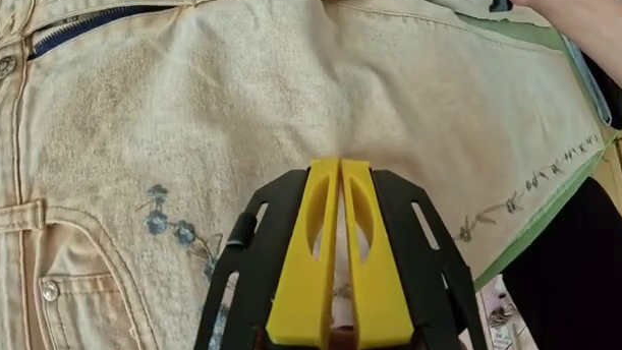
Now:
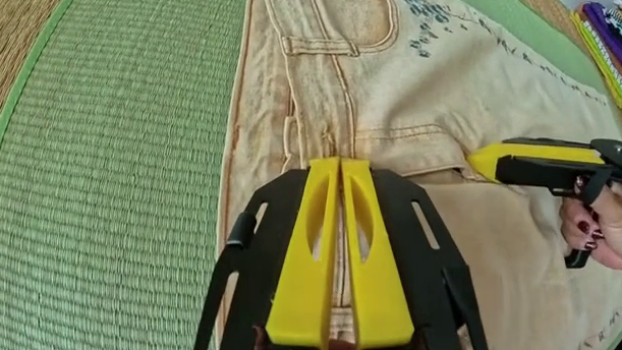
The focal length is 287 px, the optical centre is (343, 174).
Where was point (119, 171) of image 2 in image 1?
out of view
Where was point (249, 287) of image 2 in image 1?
on the gripper
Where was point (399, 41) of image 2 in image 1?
out of view
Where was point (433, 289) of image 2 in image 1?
on the gripper
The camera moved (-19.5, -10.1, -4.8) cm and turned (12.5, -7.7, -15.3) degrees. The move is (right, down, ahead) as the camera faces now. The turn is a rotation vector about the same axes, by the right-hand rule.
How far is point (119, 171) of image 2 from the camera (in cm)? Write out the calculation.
Same point in image 1: out of view, so can't triangulate
Depth by eye ≈ 16.5 cm
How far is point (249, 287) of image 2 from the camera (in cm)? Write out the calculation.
Same point in image 1: it moves with the camera, so can't triangulate
Depth by eye ≈ 7.2 cm
